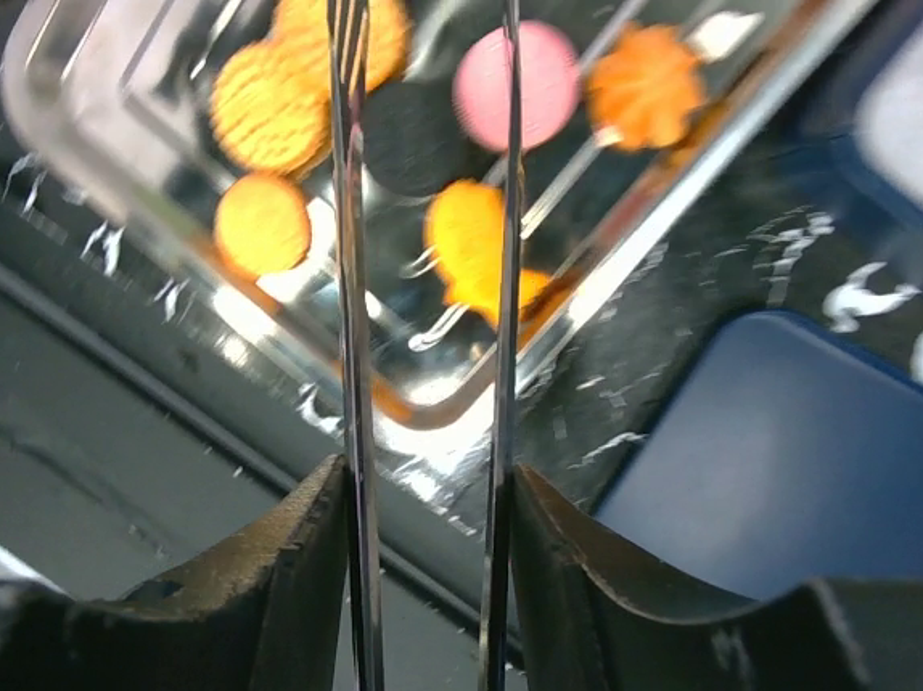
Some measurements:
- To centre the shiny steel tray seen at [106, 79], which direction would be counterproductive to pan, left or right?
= right
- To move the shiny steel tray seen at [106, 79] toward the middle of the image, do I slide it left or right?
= right
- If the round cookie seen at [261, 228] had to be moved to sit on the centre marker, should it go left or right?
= right
